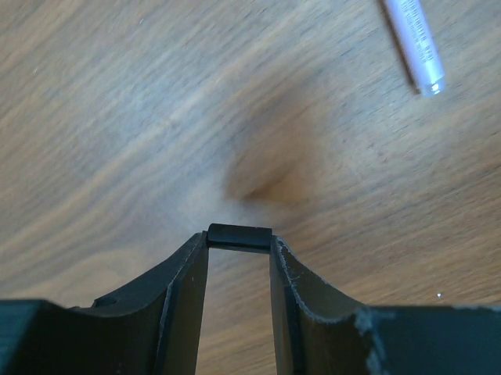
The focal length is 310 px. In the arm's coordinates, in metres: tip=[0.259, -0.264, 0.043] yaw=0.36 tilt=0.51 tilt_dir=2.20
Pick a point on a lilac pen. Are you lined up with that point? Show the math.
Lilac pen: at (408, 19)
Where the gripper would land: (238, 240)
Error right in the picture ≈ 0.067 m
Error up in the picture ≈ 0.098 m
Picture right, in the arm's axes = (cos(yaw), sin(yaw)) = (cos(0.36), sin(0.36)) = (0.936, 0.352)
Picture up, in the arm's axes = (-sin(yaw), cos(yaw)) = (-0.352, 0.936)
Move = error right × picture right + error up × picture up = 0.067 × (0.936, 0.352) + 0.098 × (-0.352, 0.936) = (0.028, 0.115) m
New position = tip + move = (0.259, -0.264) + (0.028, 0.115) = (0.287, -0.149) m
Distance to move = √(0.028² + 0.115²) = 0.118 m
Lined up (within 0.02 m)? 0.118 ≥ 0.02, so no
